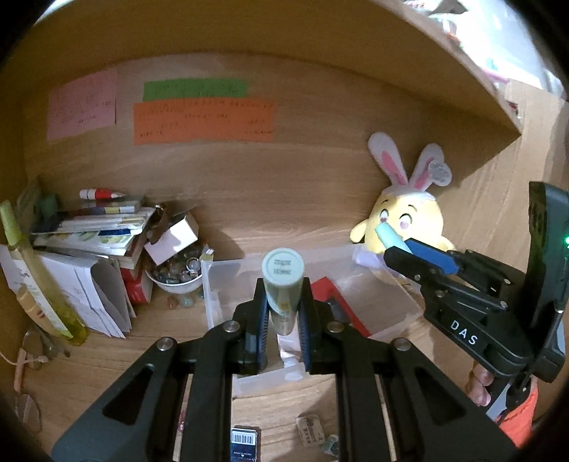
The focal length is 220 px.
i need the depth for the point at (x=411, y=208)
(A) 51 centimetres
(B) 31 centimetres
(C) 84 centimetres
-> B
In this image, is the point at (x=339, y=87) over 19 centimetres away from the camera?
(A) Yes
(B) No
-> A
Please give distance of the point at (x=339, y=87) from the point at (x=141, y=240).
(A) 22 centimetres
(B) 14 centimetres
(C) 36 centimetres
-> C
please estimate depth for the point at (x=101, y=188)
(A) 44 centimetres
(B) 25 centimetres
(C) 140 centimetres
(D) 78 centimetres
-> B
which of the point at (x=141, y=240) and the point at (x=207, y=247) does the camera see from farther away
(A) the point at (x=141, y=240)
(B) the point at (x=207, y=247)
-> B
Checking: how far is the point at (x=184, y=142) from my camera right now?
(A) 43 centimetres
(B) 26 centimetres
-> B
